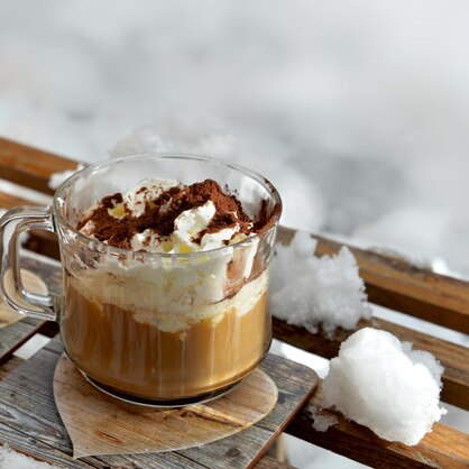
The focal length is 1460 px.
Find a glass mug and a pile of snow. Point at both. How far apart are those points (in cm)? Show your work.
Glass mug: pixel (152, 291), depth: about 54.2 cm
Pile of snow: pixel (385, 386), depth: about 57.1 cm
Difference in the image plane: about 10.0 cm
Depth difference = 57.1 - 54.2 = 2.9 cm
Distance = sqrt(difference in the image plane^2 + depth difference^2) = sqrt(10.0^2 + 2.9^2) = 10.4 cm
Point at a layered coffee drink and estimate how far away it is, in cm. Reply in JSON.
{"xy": [168, 292], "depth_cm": 54.2}
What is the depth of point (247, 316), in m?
0.562
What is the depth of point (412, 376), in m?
0.574
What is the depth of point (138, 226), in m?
0.569
